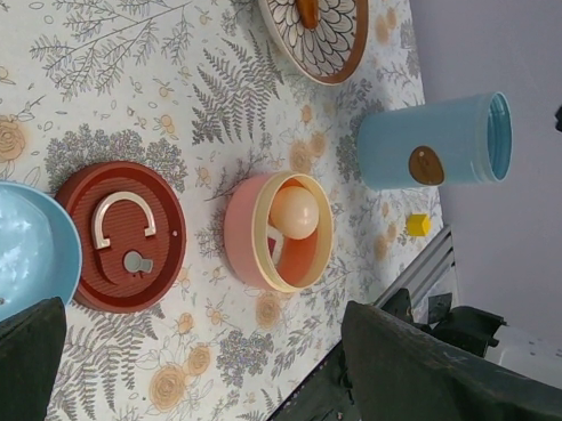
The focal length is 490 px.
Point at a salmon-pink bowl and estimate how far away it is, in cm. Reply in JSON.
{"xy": [314, 248], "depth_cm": 50.7}
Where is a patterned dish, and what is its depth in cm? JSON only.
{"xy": [324, 48], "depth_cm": 55.8}
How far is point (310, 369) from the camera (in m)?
0.579
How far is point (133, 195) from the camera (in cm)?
37.5
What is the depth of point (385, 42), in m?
0.691
